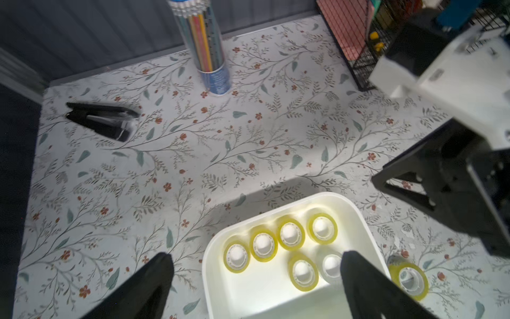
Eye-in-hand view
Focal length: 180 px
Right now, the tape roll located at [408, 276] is 34.1 centimeters from the gripper tips.
